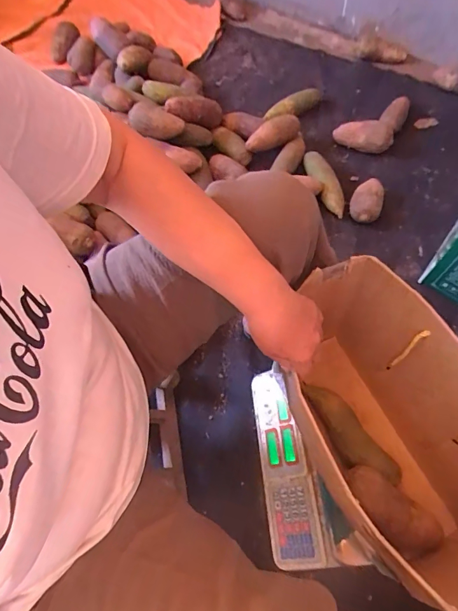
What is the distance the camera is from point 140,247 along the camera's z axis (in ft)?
1.448

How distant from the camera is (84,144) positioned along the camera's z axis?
1.037 feet

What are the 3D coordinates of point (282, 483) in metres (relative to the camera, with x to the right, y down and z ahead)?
(0.093, 0.306, 0.689)

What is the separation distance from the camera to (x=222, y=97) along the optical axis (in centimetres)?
116.4

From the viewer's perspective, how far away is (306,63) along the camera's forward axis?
46.54 inches

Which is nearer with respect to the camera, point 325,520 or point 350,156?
point 325,520

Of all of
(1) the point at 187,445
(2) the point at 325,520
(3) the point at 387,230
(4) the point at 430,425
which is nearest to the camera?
(4) the point at 430,425

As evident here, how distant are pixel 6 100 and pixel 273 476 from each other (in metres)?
0.659

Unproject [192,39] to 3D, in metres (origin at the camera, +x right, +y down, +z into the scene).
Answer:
(-0.108, -0.788, 1.185)

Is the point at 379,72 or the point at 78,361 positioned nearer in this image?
the point at 78,361

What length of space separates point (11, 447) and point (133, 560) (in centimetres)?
16.9

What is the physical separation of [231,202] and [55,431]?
266mm

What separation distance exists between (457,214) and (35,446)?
3.380 feet

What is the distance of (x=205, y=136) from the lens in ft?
3.283

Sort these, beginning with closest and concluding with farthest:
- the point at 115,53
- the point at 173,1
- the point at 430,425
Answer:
1. the point at 430,425
2. the point at 115,53
3. the point at 173,1

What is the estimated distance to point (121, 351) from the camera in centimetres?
42.0

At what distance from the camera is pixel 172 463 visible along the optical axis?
73.4 centimetres

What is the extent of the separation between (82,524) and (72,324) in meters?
0.169

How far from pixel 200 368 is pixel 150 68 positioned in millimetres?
866

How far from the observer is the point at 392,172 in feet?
3.328

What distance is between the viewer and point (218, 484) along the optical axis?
73.6 centimetres

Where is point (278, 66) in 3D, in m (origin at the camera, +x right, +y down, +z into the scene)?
(0.151, -0.721, 1.208)

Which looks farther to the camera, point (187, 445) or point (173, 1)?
point (173, 1)
